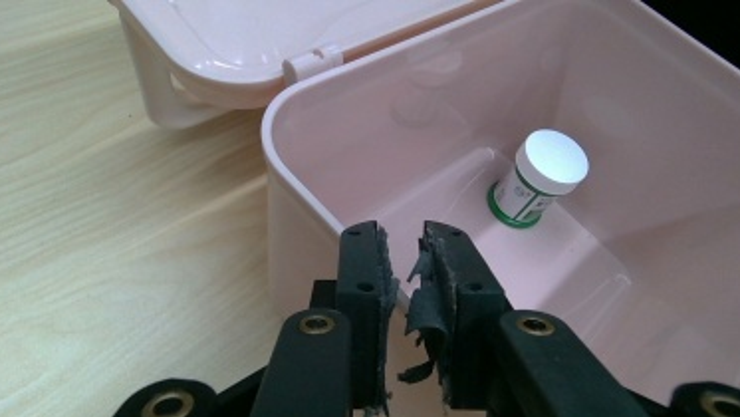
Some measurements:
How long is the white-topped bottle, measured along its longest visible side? The span of the white-topped bottle along its longest direction is 6.3 cm.
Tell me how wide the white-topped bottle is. In reality, the white-topped bottle is 3.3 cm wide.
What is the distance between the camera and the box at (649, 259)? The scene depth at the box at (649, 259) is 27.3 cm.
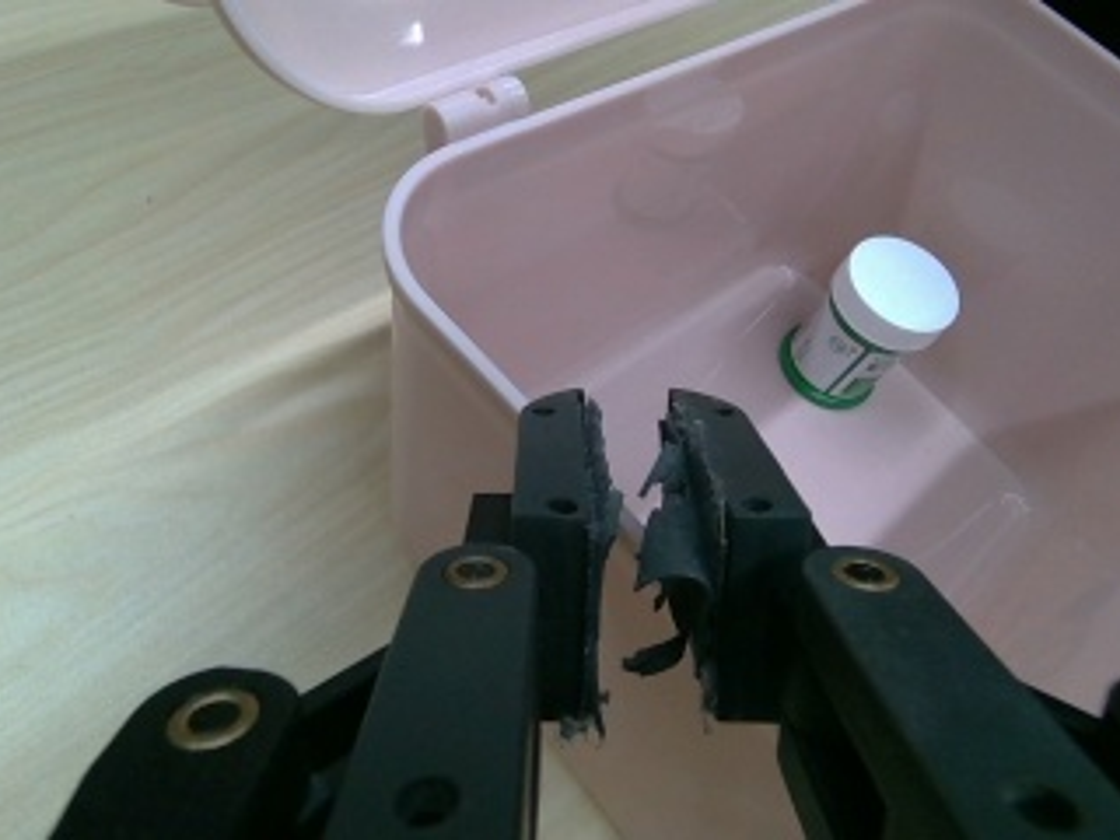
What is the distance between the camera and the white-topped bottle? The scene depth at the white-topped bottle is 24.5 cm.
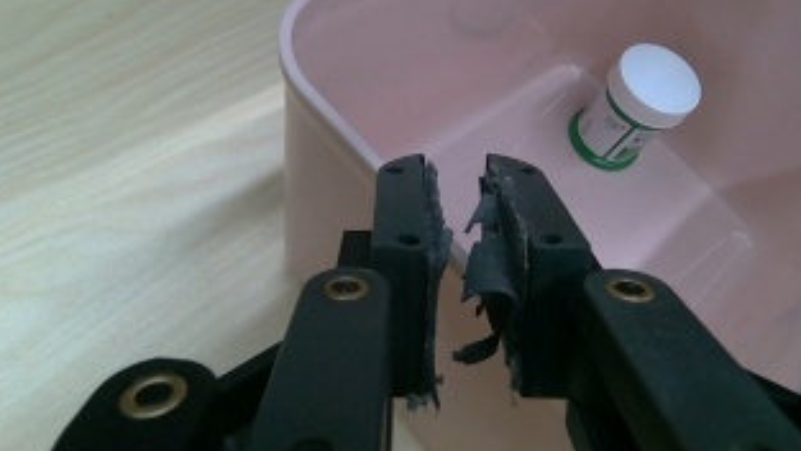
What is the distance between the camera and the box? The scene depth at the box is 27.0 cm.
